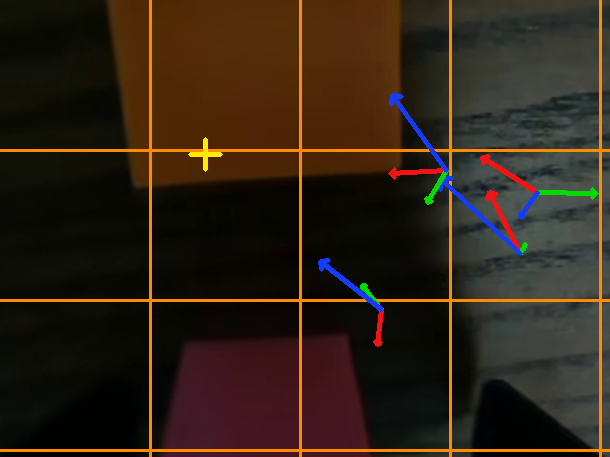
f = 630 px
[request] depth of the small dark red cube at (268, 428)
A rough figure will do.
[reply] The camera sees the small dark red cube at (268, 428) at a depth of 80mm.
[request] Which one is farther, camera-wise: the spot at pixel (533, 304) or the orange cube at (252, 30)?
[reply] Of the spot at pixel (533, 304) and the orange cube at (252, 30), the one with the larger depth is the spot at pixel (533, 304).
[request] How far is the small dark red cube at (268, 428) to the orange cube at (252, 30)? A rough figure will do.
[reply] The 3D distance between the small dark red cube at (268, 428) and the orange cube at (252, 30) comes to 50mm.
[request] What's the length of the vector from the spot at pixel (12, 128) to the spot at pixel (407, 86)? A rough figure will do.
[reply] As the crow flies, the spot at pixel (12, 128) to the spot at pixel (407, 86) is 53mm.
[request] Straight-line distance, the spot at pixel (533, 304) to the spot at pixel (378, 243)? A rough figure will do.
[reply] A straight line from the spot at pixel (533, 304) to the spot at pixel (378, 243) would be 27mm long.
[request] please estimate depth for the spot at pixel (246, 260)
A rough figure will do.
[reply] From where the picture was taken, the spot at pixel (246, 260) is about 92mm away.
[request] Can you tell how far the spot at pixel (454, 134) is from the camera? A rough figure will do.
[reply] Measured from the camera, the spot at pixel (454, 134) is 86mm away.
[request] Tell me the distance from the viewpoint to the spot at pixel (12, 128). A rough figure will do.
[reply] The depth of the spot at pixel (12, 128) is 82mm.
